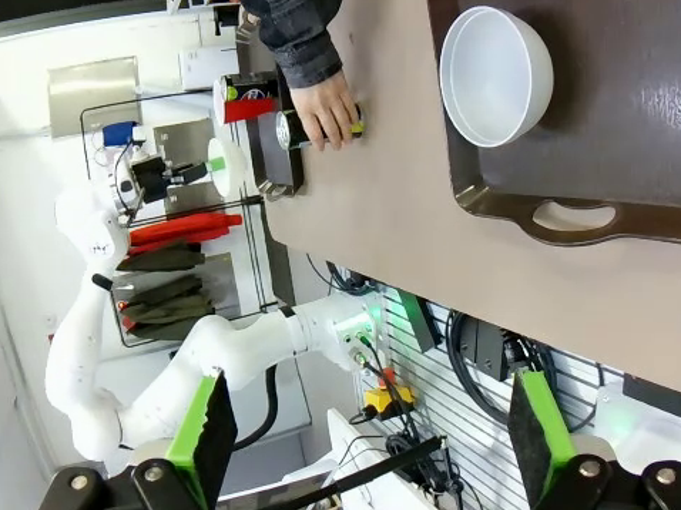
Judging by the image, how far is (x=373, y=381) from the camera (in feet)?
3.774

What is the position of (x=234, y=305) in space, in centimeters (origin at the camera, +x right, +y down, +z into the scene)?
(-102.2, 48.7, 489.5)

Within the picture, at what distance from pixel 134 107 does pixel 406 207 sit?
3.960 meters

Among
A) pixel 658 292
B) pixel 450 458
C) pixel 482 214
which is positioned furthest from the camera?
pixel 450 458

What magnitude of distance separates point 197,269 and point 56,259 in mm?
1318

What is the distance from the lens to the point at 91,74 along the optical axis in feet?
12.377

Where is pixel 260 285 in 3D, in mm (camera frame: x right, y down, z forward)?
(-778, 296, 4949)

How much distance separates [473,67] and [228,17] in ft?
12.635

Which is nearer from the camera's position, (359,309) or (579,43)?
(579,43)

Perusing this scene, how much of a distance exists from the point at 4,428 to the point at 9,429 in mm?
69

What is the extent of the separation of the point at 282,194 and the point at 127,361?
399.4 centimetres

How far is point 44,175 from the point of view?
3782 millimetres

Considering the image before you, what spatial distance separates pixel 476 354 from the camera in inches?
31.54

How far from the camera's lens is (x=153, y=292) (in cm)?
447.8

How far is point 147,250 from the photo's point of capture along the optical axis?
168.83 inches

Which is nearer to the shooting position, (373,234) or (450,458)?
(373,234)

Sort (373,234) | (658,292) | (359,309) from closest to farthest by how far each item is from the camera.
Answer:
(658,292), (373,234), (359,309)

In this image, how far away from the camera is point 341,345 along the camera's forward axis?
3.736 ft

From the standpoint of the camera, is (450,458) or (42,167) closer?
(450,458)

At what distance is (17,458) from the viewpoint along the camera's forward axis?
3.412m

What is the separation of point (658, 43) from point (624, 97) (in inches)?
1.99

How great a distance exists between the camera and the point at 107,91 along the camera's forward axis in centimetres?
385.6

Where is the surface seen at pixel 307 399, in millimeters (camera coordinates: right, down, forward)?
(-322, 1362, 4745)
